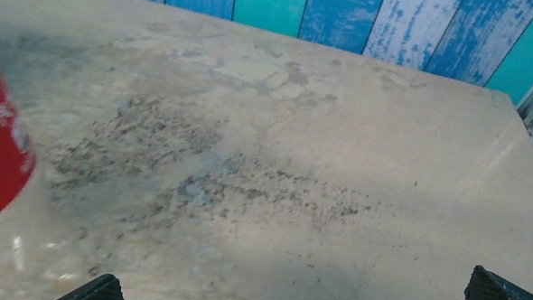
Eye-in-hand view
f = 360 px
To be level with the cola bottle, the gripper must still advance 97mm.
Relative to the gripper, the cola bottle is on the left.
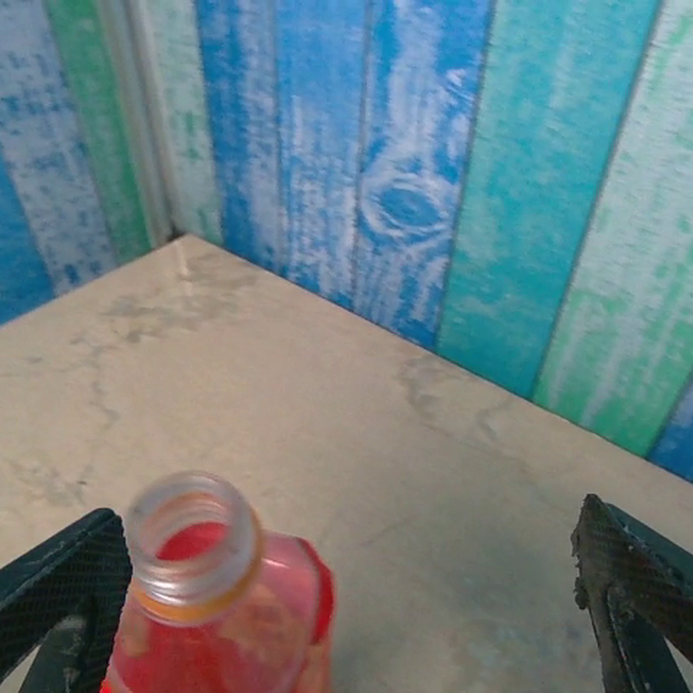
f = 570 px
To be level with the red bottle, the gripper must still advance 11mm.
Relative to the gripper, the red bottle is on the left.
